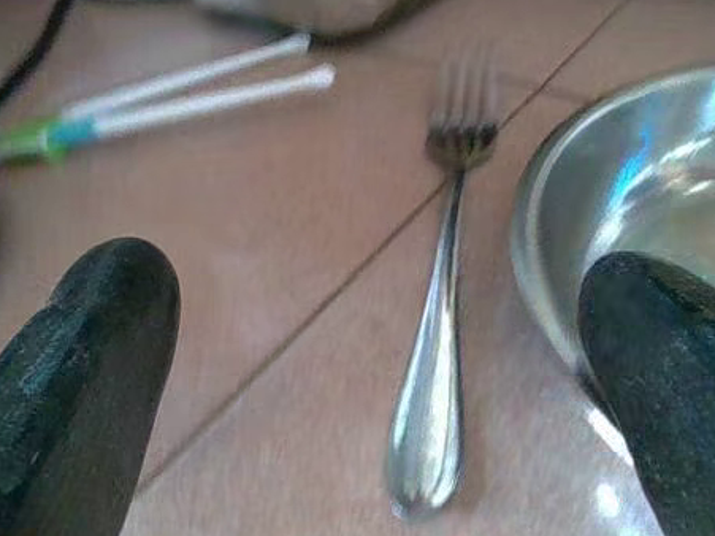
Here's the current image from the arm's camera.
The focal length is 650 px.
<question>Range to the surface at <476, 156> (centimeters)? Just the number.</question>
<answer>21.6</answer>
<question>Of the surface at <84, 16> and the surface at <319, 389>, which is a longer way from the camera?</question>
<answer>surface at <84, 16></answer>
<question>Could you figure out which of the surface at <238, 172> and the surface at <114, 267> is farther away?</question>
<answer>surface at <238, 172></answer>
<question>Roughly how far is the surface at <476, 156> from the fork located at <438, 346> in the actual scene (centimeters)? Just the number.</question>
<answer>8.1</answer>
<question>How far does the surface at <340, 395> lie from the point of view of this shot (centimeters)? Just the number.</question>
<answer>15.7</answer>
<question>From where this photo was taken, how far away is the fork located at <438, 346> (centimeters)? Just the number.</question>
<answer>16.3</answer>
